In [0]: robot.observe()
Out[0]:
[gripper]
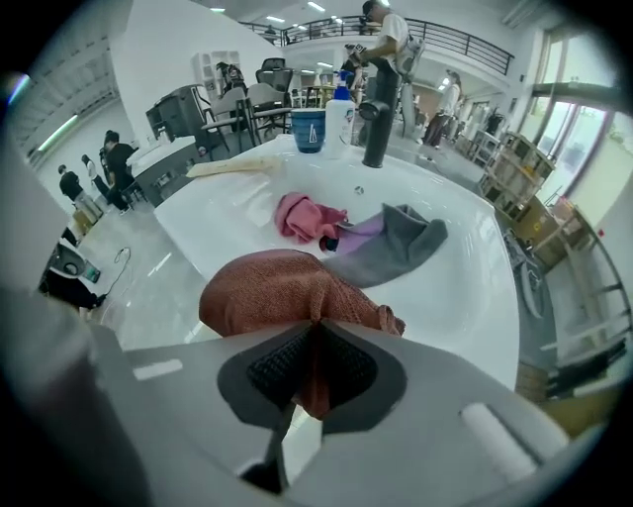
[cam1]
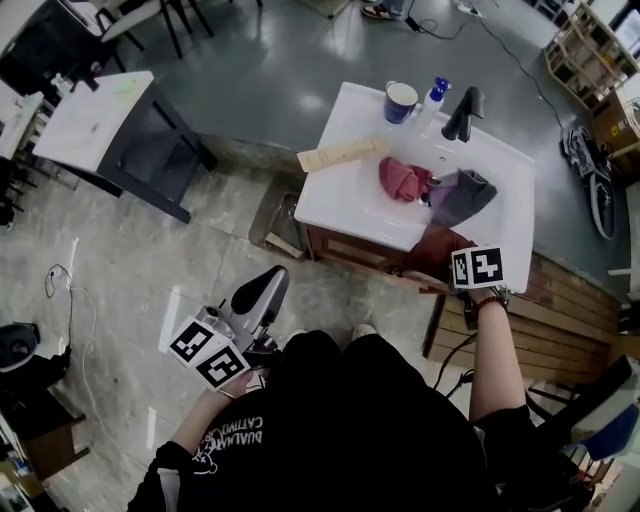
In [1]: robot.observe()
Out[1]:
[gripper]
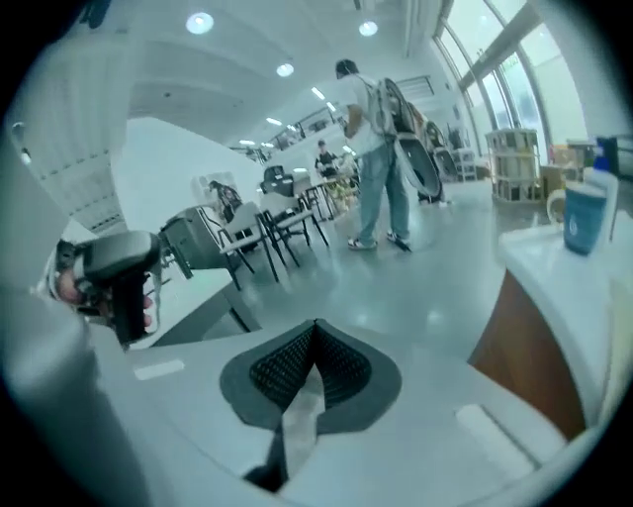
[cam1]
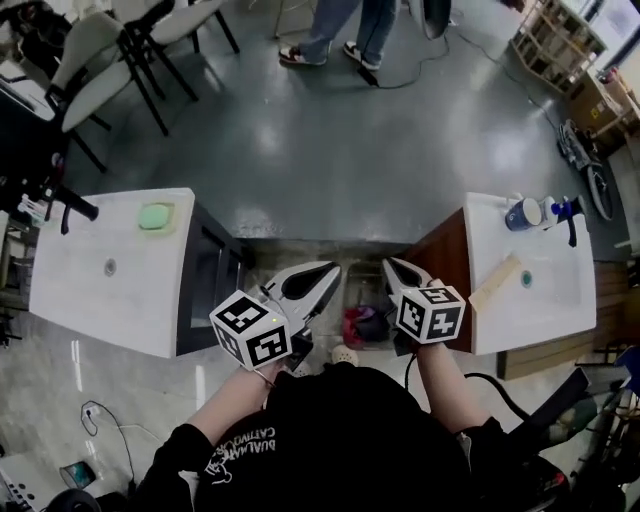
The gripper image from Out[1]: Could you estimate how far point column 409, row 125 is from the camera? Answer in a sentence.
By my estimate, point column 409, row 125 is 32.3 inches from the camera.
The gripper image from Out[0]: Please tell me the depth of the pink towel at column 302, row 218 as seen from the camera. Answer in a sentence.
The distance between the lens and the pink towel at column 302, row 218 is 10.4 inches.
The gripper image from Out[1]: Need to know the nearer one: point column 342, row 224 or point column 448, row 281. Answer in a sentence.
Weighing point column 342, row 224 against point column 448, row 281 for camera distance, the nearer is point column 448, row 281.
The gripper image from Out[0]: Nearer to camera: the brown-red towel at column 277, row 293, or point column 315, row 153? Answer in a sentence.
Weighing the brown-red towel at column 277, row 293 against point column 315, row 153 for camera distance, the nearer is the brown-red towel at column 277, row 293.
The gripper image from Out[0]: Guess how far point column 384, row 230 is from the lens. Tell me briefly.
Point column 384, row 230 is at a depth of 11.0 inches.
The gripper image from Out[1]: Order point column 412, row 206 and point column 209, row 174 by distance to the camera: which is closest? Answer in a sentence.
Between point column 412, row 206 and point column 209, row 174, the one closer to the camera is point column 412, row 206.
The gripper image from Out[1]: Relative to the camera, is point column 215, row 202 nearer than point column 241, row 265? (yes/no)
No
